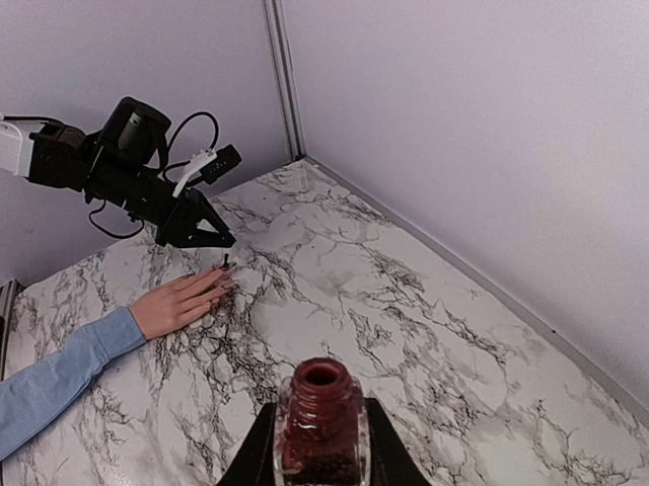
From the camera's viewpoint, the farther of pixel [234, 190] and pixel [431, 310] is pixel [234, 190].
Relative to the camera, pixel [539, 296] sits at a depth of 0.380m.
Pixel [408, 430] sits 0.304m from the camera.
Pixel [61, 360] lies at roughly 0.358m from the camera.
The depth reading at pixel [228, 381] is 0.373m.
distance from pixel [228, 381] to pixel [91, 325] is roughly 0.206m
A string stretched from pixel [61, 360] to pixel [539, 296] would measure 0.628m.
